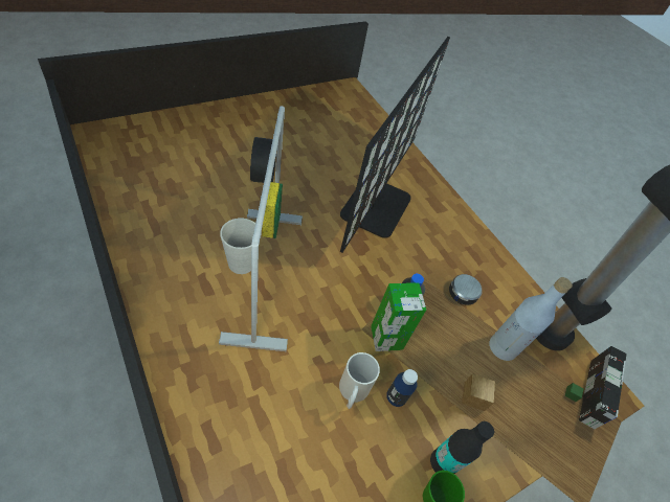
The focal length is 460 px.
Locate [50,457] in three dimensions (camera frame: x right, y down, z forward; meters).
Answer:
(-0.962, 0.700, 1.560)

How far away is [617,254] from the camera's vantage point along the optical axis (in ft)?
3.08

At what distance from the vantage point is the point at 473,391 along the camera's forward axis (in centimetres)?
105.3

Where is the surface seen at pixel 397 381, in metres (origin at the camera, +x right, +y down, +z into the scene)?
(0.136, 0.285, 1.006)

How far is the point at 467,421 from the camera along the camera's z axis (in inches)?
41.93

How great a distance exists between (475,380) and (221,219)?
2.644 feet

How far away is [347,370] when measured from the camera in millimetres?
987

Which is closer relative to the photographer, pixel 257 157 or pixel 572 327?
pixel 257 157

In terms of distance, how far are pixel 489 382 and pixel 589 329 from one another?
4.704 feet

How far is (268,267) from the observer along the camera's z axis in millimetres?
1250

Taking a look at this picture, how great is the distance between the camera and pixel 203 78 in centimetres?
157.6

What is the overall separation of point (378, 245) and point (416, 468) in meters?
0.61

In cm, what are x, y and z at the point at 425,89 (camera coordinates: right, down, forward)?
(25.2, -45.1, 128.4)

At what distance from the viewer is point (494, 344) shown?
1.17m

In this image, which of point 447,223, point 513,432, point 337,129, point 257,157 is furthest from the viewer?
point 337,129

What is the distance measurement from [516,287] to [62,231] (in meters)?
1.96

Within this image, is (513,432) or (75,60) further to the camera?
(75,60)

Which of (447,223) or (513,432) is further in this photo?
(447,223)

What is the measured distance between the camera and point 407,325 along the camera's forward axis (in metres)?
1.05

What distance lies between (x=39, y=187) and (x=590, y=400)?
2.46 meters

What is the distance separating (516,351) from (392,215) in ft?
1.74

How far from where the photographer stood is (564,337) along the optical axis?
1.21 metres

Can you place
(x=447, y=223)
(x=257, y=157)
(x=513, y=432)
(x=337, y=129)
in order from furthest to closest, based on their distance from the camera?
(x=337, y=129), (x=447, y=223), (x=513, y=432), (x=257, y=157)
